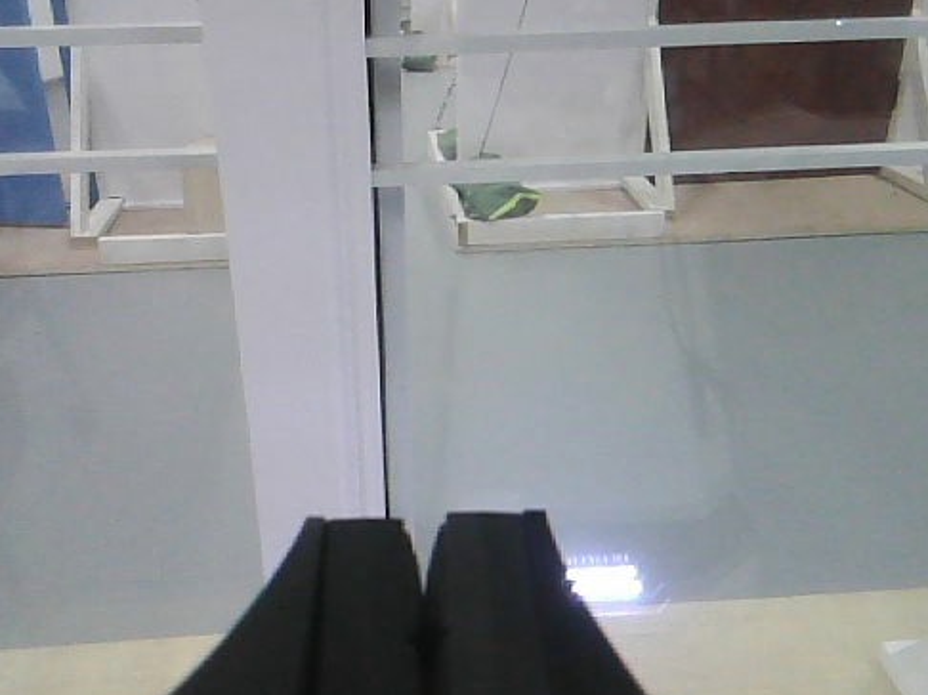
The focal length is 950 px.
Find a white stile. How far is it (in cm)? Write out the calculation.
Location: (300, 268)
Endpoints: (229, 249), (371, 232)
Apparent size = √((371 − 229)² + (249 − 232)²) = 143 px
Physical size ≈ 7.4 cm
Depth = focal length × physical size ÷ apparent size = 950 × 7.4 ÷ 143 = 49.2 cm
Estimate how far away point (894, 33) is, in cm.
47.8
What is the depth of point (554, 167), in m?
0.521
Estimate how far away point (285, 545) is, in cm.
59.4
